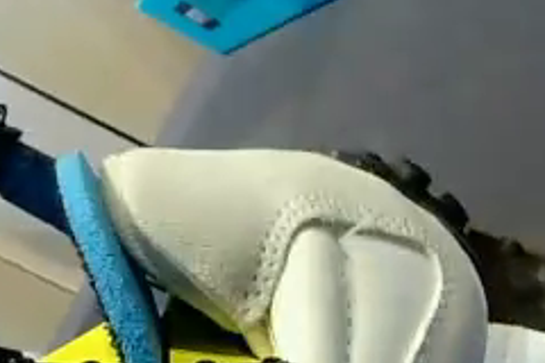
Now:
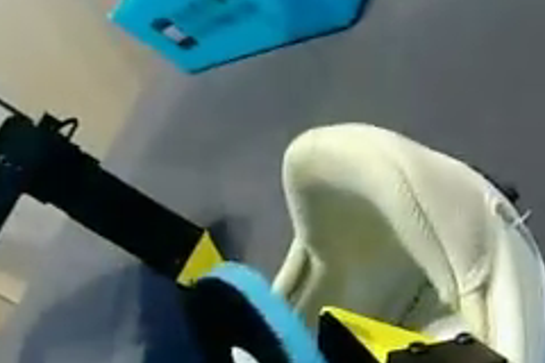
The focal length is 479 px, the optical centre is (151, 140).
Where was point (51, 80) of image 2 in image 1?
[105, 73]
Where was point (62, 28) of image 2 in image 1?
[111, 22]
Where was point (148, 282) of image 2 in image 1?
hidden
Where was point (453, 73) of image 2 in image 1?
[449, 25]
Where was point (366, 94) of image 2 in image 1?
[368, 58]
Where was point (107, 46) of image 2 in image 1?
[158, 36]
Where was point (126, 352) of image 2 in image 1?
hidden
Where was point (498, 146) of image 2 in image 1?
[493, 101]
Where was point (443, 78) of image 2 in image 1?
[440, 31]
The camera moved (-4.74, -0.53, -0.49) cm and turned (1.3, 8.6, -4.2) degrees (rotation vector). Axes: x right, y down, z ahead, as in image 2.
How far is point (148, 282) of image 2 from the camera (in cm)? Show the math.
In image 1: hidden, so can't triangulate
Depth ≈ 42.9 cm
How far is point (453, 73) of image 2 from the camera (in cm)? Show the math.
In image 1: (449, 25)
Lens distortion: too large to triangulate
Depth ≈ 22.8 cm
